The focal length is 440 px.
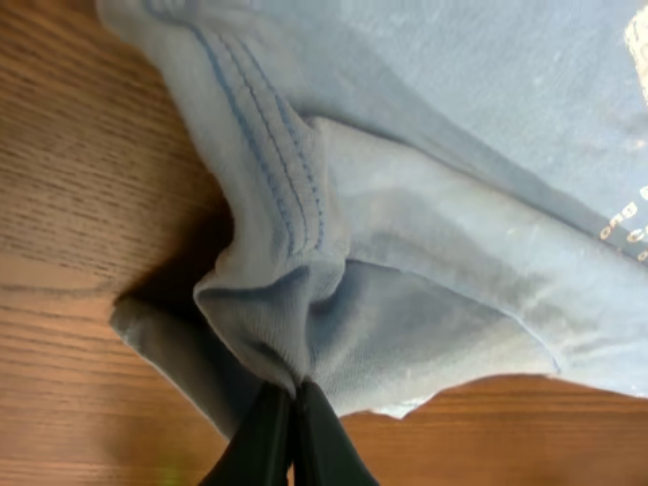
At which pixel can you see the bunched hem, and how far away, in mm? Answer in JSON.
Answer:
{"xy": [281, 270], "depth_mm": 146}

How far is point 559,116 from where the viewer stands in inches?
6.99

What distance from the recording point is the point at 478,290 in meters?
0.22

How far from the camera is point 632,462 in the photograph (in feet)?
1.41

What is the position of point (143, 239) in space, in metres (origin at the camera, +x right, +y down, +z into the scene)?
(-0.066, -0.001, 0.157)

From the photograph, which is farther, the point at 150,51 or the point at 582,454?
the point at 582,454

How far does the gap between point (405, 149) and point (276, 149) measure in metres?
0.05

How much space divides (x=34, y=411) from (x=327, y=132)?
0.586ft

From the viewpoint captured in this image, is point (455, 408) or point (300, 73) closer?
point (300, 73)

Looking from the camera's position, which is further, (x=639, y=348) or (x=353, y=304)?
(x=639, y=348)

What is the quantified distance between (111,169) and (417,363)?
156mm

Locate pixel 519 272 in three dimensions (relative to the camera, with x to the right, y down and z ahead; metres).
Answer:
(0.093, 0.014, 0.217)

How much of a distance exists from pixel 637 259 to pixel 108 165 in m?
0.26

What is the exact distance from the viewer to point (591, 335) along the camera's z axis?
264mm

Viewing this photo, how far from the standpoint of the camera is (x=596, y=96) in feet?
0.58

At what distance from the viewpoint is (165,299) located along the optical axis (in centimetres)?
17.5

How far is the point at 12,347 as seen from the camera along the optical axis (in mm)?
167

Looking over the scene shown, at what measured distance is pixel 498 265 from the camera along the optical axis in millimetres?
211
